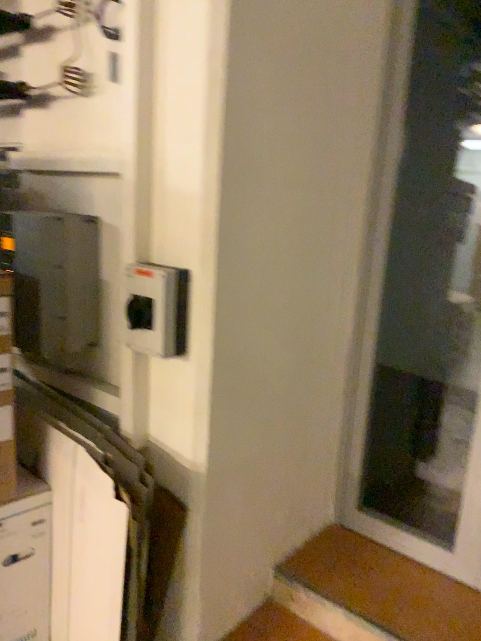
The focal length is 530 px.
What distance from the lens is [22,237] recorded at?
1620mm

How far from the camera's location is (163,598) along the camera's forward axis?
5.29ft

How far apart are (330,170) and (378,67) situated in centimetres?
40

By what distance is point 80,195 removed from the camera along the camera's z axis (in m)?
1.73

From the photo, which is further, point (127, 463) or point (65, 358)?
point (65, 358)

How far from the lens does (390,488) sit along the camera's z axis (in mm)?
2463

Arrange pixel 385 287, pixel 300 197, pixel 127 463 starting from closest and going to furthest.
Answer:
pixel 127 463
pixel 300 197
pixel 385 287

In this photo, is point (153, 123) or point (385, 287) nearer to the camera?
point (153, 123)

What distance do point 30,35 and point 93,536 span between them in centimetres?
156

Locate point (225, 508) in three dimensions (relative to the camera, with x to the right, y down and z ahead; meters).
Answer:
(-0.04, 0.58, 1.60)

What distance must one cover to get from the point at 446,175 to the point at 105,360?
3140 mm

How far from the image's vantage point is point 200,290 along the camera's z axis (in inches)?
56.4

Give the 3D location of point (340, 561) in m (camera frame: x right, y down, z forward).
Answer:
(0.38, 0.94, 2.02)

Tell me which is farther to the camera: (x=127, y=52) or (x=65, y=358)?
(x=65, y=358)

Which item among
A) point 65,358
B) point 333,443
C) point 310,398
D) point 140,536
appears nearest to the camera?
point 140,536

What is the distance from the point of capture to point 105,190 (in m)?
1.67

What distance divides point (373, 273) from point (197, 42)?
1011mm

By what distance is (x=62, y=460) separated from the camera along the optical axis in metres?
1.54

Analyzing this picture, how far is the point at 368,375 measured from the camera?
6.76 ft

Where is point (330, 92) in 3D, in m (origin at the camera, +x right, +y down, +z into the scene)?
(0.27, -0.66, 1.59)

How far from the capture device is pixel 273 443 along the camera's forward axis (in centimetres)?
173

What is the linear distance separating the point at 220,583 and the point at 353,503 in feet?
2.45

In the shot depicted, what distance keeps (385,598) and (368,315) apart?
989 mm
